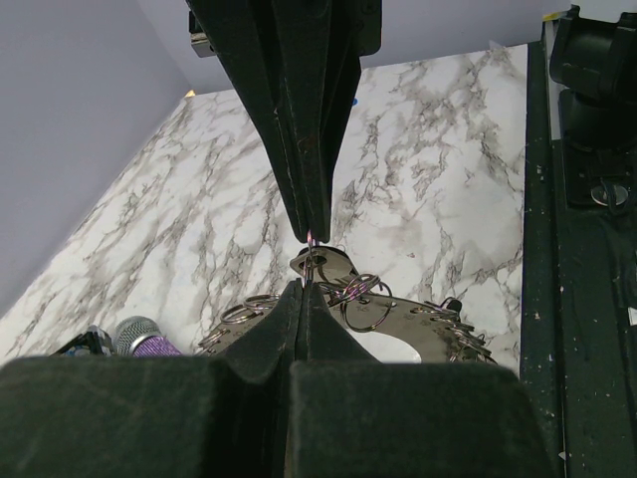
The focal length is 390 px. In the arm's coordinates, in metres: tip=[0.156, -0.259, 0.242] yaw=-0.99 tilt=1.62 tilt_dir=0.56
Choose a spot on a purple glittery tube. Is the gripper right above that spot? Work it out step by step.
Purple glittery tube: at (155, 346)
Where the gripper would land: (410, 452)
Offset right in the image: about -0.241 m
Offset up in the image: about 0.110 m
Image right, in the arm's axes = (cos(yaw), sin(yaw)) = (cos(-0.99), sin(-0.99)) = (0.549, -0.836)
Image up, in the arm's axes = (-sin(yaw), cos(yaw)) = (0.836, 0.549)
Move = offset right * image right + offset up * image up = -0.241 * (0.549, -0.836) + 0.110 * (0.836, 0.549) = (-0.040, 0.262) m
Goal = tip + move = (0.156, -0.259) + (-0.040, 0.262) = (0.116, 0.003) m
Distance to move = sqrt((-0.040)^2 + 0.262^2) = 0.265 m
Lined up (within 0.02 m)? 0.265 >= 0.02, so no
